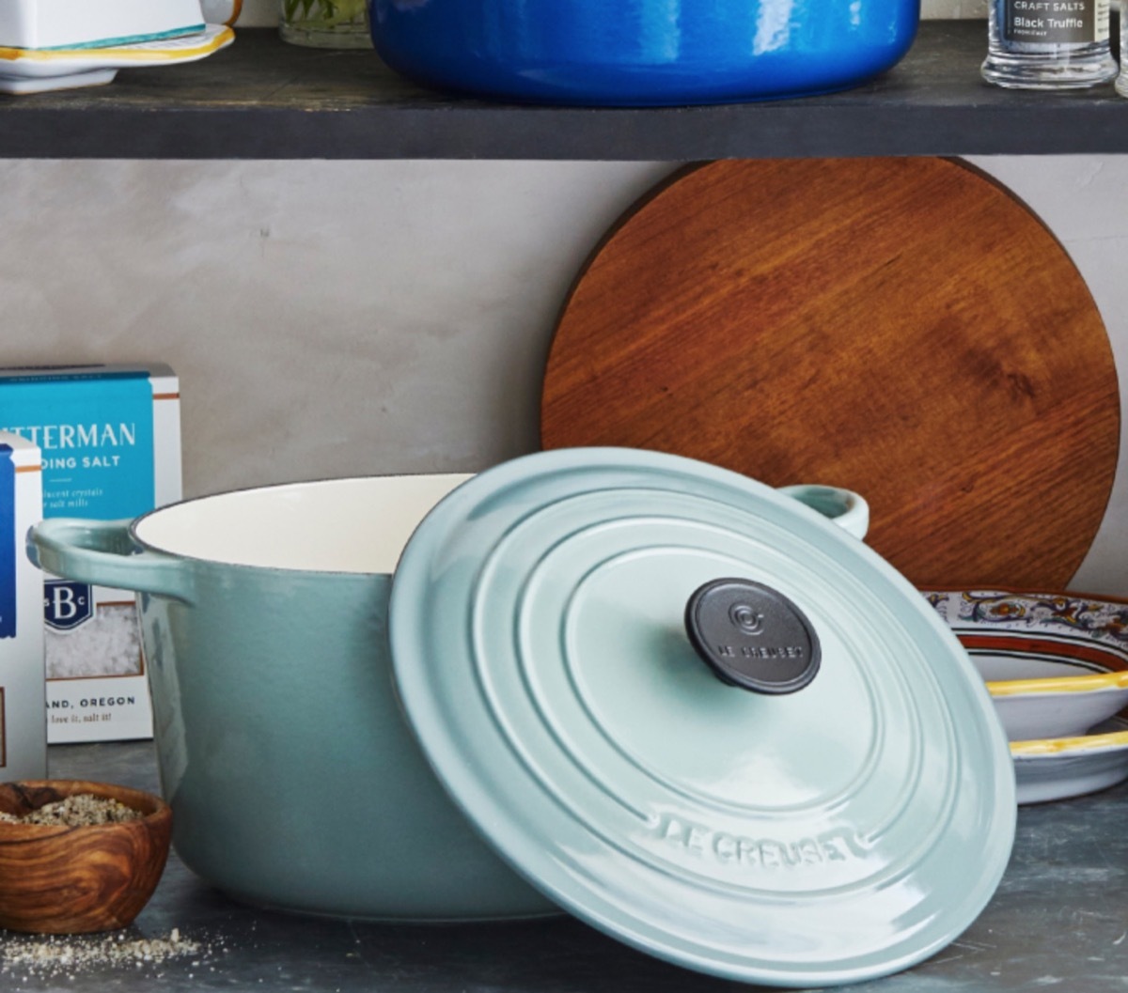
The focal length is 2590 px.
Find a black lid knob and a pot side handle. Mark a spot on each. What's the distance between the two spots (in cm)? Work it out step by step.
Black lid knob: at (752, 636), depth ~ 92.2 cm
Pot side handle: at (105, 557), depth ~ 94.3 cm
Offset in the image plane ~ 23.6 cm
Depth offset = 94.3 - 92.2 = 2.1 cm
Straight-line distance = sqrt(offset in the image plane**2 + depth offset**2) = sqrt(23.6**2 + 2.1**2) = 23.7 cm
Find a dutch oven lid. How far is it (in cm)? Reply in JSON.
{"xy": [701, 715], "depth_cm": 92.2}
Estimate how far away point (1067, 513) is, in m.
1.269
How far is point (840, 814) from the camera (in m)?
0.922
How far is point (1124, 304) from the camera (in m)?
1.271
